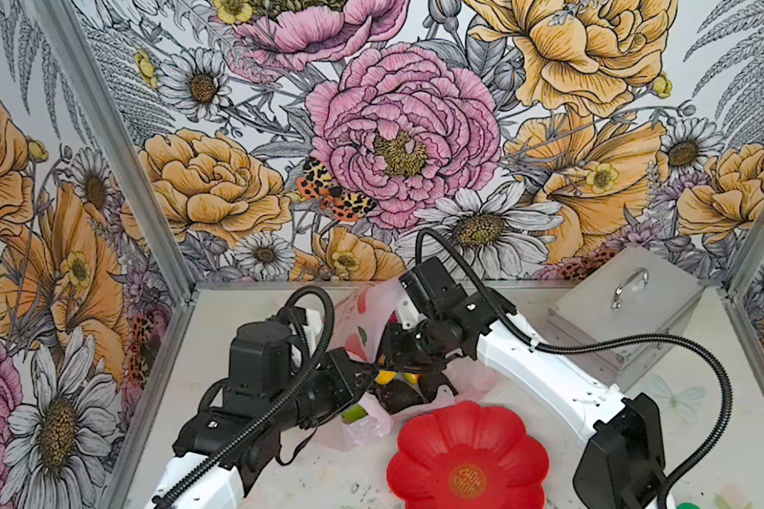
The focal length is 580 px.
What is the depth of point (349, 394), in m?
0.68
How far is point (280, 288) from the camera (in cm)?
128.5
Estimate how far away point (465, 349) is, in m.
0.71
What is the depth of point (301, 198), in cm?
112.3
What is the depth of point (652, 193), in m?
1.12
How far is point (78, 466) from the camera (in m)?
0.92
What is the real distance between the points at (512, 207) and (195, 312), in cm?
68.5
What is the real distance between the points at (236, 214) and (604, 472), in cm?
88.4
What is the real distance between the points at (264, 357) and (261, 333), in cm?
3.6
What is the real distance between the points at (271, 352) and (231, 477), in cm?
13.3
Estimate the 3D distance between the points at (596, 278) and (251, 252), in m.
0.71
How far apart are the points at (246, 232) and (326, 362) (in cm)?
61.2
